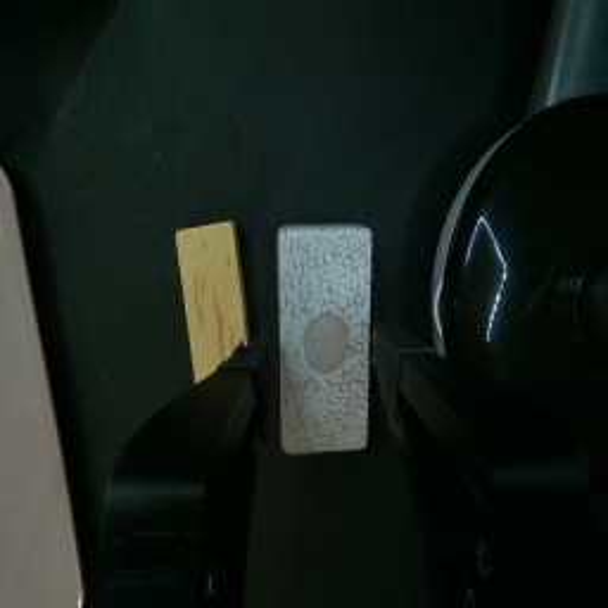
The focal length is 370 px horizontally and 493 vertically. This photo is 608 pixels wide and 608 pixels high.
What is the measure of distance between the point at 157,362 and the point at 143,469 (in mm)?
101

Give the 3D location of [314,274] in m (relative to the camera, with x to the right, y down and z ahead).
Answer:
(0.004, -0.009, 0.143)

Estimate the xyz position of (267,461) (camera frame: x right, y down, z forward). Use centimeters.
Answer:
(-1.7, 5.4, 17.0)

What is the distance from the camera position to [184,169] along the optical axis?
0.532ft

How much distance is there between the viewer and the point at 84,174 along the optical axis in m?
0.16

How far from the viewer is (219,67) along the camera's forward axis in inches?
6.27

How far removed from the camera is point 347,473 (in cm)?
16.9

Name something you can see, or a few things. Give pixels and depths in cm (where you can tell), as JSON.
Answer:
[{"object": "egg block", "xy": [214, 298], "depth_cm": 15.6}, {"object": "rice", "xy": [326, 298]}]

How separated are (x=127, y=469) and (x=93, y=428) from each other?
11.8 cm

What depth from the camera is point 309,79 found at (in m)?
0.16

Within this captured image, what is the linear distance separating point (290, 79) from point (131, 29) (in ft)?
0.23

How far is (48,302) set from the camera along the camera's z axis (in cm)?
16.7

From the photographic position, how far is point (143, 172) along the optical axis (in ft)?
0.53

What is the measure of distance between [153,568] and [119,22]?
0.546ft

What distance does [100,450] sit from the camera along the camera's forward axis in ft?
0.56
